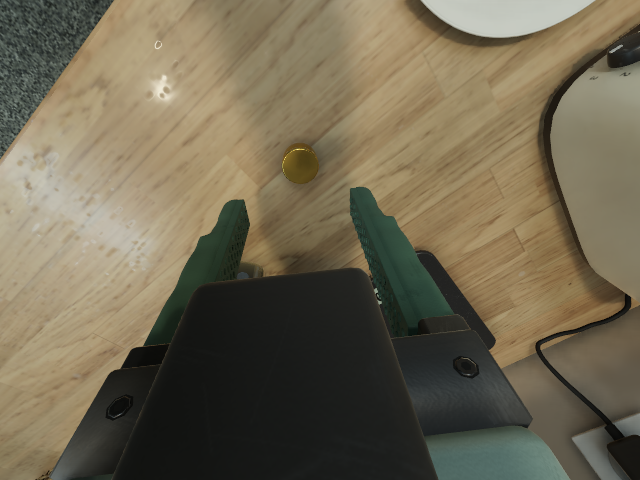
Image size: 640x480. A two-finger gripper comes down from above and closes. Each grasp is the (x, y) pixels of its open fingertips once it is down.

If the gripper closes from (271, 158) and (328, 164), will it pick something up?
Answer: Yes

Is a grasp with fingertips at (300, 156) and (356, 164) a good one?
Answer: No

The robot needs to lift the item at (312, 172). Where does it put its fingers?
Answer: [[270, 162], [330, 159]]

